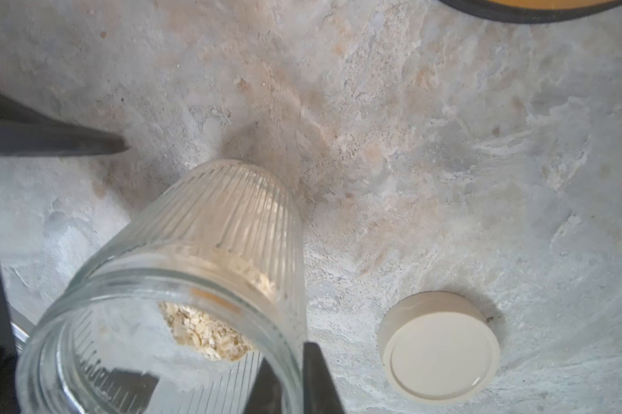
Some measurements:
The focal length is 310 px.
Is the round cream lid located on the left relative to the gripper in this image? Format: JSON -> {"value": false}
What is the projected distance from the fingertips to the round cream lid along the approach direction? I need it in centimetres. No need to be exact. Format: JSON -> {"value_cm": 9}
